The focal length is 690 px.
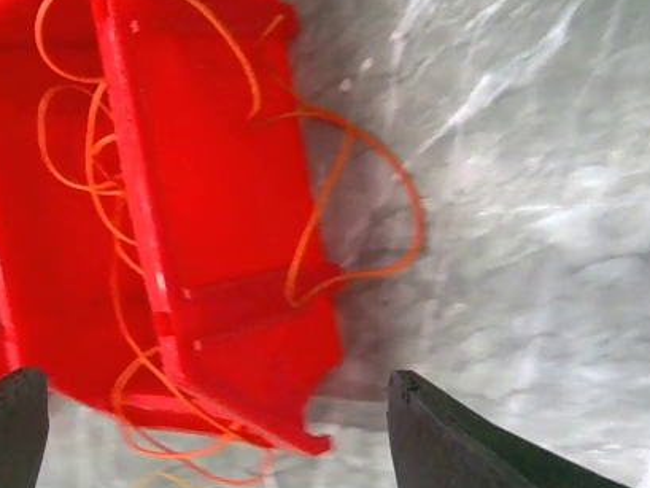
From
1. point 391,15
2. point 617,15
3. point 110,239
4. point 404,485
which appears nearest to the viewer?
point 404,485

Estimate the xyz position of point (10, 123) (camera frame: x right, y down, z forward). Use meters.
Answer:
(-0.128, -0.049, 0.270)

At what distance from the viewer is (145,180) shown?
0.186 meters

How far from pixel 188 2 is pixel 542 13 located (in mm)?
100

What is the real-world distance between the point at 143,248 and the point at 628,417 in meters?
0.138

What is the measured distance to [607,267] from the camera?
0.623 ft

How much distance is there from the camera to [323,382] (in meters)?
0.262

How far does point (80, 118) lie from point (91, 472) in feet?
0.745

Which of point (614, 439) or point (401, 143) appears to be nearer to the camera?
point (614, 439)

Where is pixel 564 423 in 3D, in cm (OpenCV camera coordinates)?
(6.8, 5.2, 20.2)

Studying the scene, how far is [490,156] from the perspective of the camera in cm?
20.7

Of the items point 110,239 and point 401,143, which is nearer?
point 401,143

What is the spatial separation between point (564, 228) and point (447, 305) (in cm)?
4.4

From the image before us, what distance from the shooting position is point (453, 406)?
0.385 ft

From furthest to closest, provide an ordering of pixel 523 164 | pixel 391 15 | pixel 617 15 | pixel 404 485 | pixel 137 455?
1. pixel 137 455
2. pixel 391 15
3. pixel 523 164
4. pixel 617 15
5. pixel 404 485

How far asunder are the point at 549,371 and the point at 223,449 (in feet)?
0.539

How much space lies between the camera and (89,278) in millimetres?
294

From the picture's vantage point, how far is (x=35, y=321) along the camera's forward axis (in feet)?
0.888

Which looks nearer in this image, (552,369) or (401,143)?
(552,369)

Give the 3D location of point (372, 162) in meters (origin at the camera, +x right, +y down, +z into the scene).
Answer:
(0.015, -0.026, 0.233)

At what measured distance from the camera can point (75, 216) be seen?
29.0 cm

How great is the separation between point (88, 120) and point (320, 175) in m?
0.097

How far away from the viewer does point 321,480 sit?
10.66 inches
